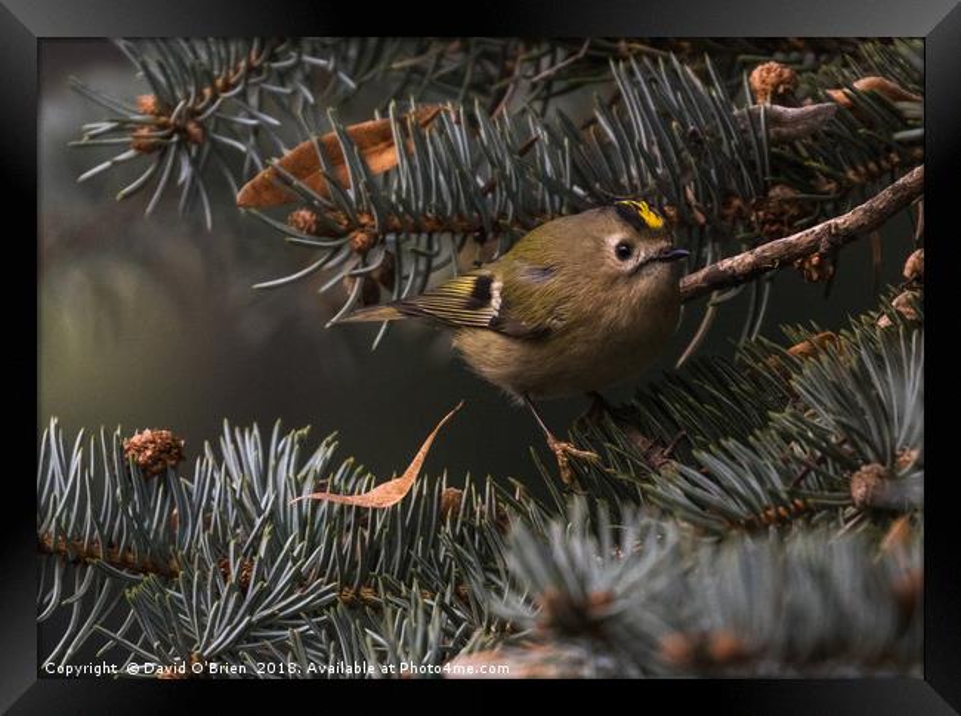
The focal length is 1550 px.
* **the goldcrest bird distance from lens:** 0.414 m
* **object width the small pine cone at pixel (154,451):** 0.014 m
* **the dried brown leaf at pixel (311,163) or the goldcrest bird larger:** the goldcrest bird
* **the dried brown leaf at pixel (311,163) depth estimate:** 0.383 m
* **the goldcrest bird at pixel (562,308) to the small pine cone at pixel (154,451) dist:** 0.114 m
